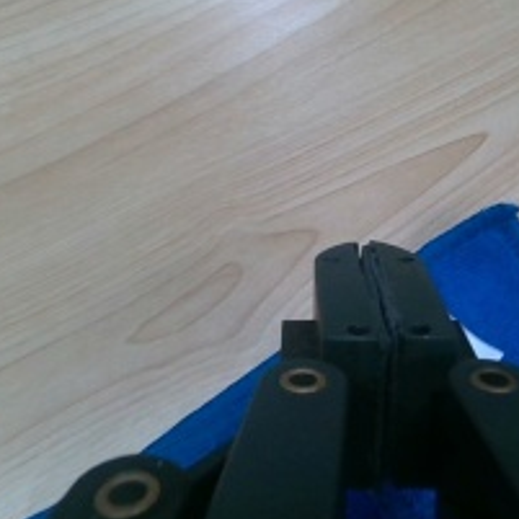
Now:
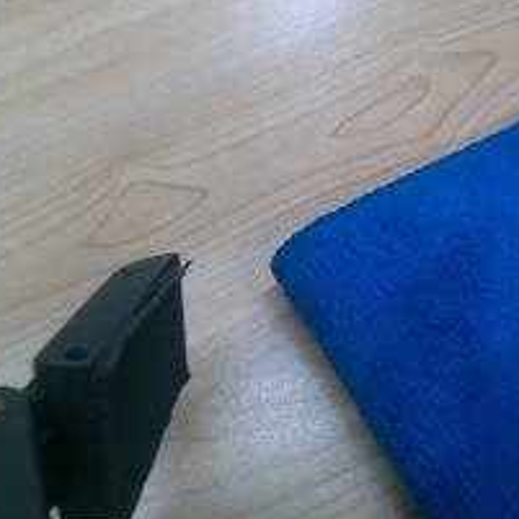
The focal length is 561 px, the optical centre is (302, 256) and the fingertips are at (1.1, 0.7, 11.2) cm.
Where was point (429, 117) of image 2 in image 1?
[236, 312]
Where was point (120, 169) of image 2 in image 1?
out of view
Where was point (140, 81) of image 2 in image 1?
out of view
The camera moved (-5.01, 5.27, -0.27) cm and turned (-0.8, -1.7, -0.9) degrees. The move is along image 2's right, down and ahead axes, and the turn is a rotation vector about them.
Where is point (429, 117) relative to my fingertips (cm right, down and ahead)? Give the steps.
Same point in image 1: (236, 312)
Lens distortion: small
Corrected for the turn = (236, 312) rotated by (0.8, 1.7, 0.9) degrees = (252, 303)
Parallax in y = 303 - 117 = 186 px
Pixels from centre = 303 - 256 = 47 px
Depth = (focal length · move down - pixels from centre · move ahead) / parallax = (561 · 5.27 - 47 · (-0.27)) / 186 = (2956.47 - (-12.69)) / 186 = 2969.16 / 186 = 16.0 cm
Right of the camera = (x - centre x) · depth / focal length = (429 - 302) · 16.0 / 561 = 3.6 cm
Down from the camera = (y - centre y) · depth / focal length = (117 - 256) · 16.0 / 561 = -4.0 cm
Offset = (right, down, depth) - fingertips = (3.6, -4.0, 16.0) - (1.1, 0.7, 11.2) = (2.5, -4.7, 4.8) cm
Is that point where the fingertips would close? no
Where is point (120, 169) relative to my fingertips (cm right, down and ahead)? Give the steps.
Same point in image 1: out of view, so can't triangulate
Depth by eye ≈ 14.4 cm
Right of the camera = (x - centre x) · depth / focal length = (120 - 302) · 14.4 / 561 = -4.7 cm
Down from the camera = (y - centre y) · depth / focal length = (169 - 256) · 14.4 / 561 = -2.2 cm
Offset = (right, down, depth) - fingertips = (-4.7, -2.2, 14.4) - (1.1, 0.7, 11.2) = (-5.8, -2.9, 3.2) cm
Is that point where the fingertips would close? no
